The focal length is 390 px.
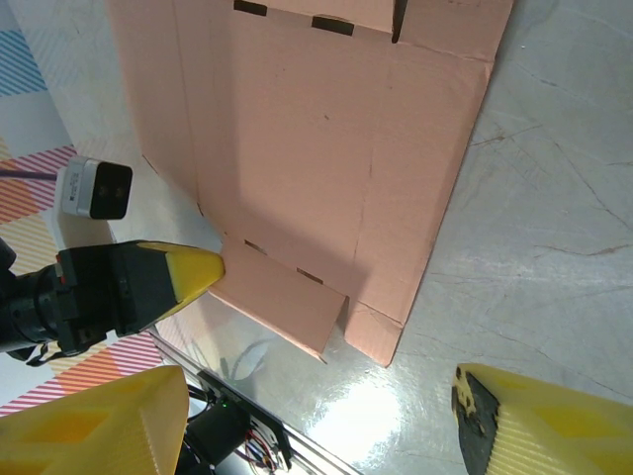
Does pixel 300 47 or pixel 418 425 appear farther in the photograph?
pixel 418 425

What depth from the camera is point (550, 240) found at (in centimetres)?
14.7

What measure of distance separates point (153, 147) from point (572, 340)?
363mm

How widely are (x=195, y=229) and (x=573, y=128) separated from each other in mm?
326

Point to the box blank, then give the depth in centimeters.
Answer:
(325, 169), 21.0 centimeters

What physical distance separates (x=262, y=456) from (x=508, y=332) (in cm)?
43.7

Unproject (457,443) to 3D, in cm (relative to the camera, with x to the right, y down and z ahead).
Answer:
(8.8, 12.4, 23.4)

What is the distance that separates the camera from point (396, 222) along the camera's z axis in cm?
19.7

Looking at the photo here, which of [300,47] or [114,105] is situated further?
[114,105]

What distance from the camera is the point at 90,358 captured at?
0.688m

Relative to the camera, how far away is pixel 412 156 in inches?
6.87

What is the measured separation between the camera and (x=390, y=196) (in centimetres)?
19.3

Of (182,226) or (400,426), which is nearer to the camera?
(400,426)

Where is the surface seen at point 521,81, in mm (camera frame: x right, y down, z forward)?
(72, -54, 132)

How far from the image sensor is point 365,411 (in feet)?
0.966

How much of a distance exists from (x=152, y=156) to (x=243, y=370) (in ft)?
0.843

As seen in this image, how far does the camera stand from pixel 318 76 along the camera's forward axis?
7.61 inches

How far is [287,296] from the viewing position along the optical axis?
0.887 ft
